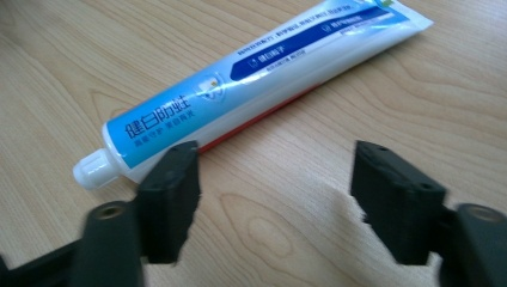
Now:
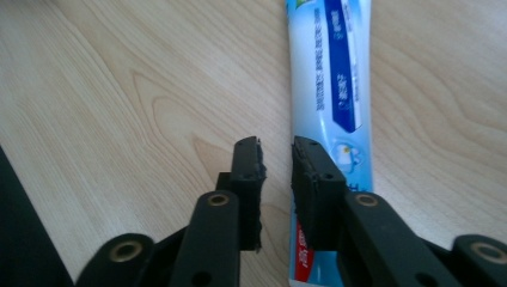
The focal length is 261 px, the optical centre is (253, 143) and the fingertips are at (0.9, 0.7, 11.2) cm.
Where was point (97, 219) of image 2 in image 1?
[56, 238]
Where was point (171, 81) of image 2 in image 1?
[128, 94]
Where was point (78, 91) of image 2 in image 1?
[39, 117]
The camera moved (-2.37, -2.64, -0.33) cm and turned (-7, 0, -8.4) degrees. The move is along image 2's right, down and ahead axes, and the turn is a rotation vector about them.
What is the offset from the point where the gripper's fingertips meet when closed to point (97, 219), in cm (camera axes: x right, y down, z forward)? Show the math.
In image 1: (56, 238)
Lens distortion: small
With the camera's turn undone = (56, 238) rotated by (7, 0, 8.4) degrees = (53, 175)
Disparity in x = 53 - 97 = -44 px
Pixels from centre = 53 - 253 = -200 px
Depth = (focal length * move right - pixels from centre * move ahead) / disparity = (261 * (-2.37) - (-200) * (-0.33)) / (-44) = (-618.57 - 66) / (-44) = -684.57 / (-44) = 15.6 cm
Right of the camera = (x - centre x) * depth / focal length = (97 - 253) * 15.6 / 261 = -9.3 cm
Down from the camera = (y - centre y) * depth / focal length = (219 - 143) * 15.6 / 261 = 4.5 cm
Offset = (right, down, depth) - fingertips = (-9.3, 4.5, 15.6) - (0.9, 0.7, 11.2) = (-10.2, 3.8, 4.4) cm
Between the fingers? no
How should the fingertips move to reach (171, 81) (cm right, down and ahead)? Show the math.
In image 1: (128, 94)
Lens distortion: small
With the camera's turn undone = (128, 94) rotated by (7, 0, 8.4) degrees = (135, 41)
Disparity in y = 41 - 81 = -40 px
Pixels from centre = 41 - 143 = -102 px
Depth = (focal length * move down - pixels from centre * move ahead) / disparity = (261 * (-2.64) - (-102) * (-0.33)) / (-40) = (-689.04 - 33.66) / (-40) = -722.7 / (-40) = 18.1 cm
Right of the camera = (x - centre x) * depth / focal length = (171 - 253) * 18.1 / 261 = -5.7 cm
Down from the camera = (y - centre y) * depth / focal length = (81 - 143) * 18.1 / 261 = -4.3 cm
Offset = (right, down, depth) - fingertips = (-5.7, -4.3, 18.1) - (0.9, 0.7, 11.2) = (-6.6, -5.0, 6.9) cm
Between the fingers? no
